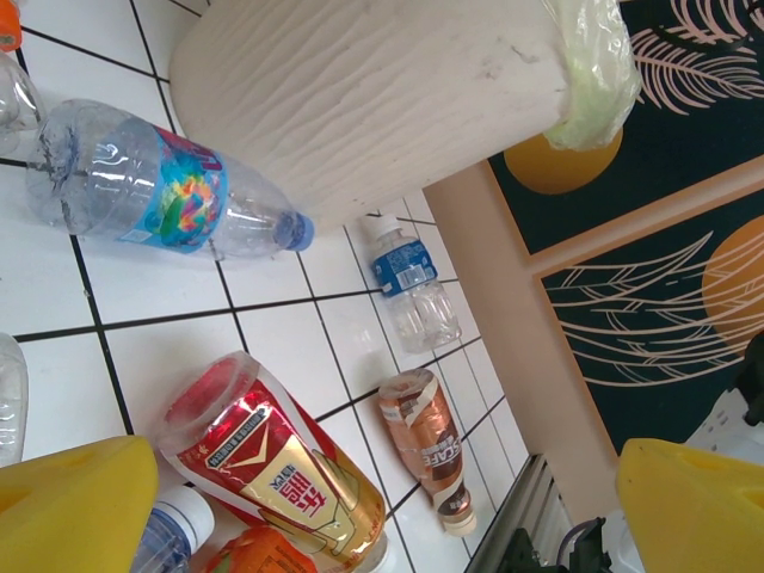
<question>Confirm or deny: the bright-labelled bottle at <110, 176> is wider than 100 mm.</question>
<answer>No.</answer>
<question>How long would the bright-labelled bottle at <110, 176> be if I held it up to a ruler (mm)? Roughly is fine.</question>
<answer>I'd guess 185 mm.</answer>
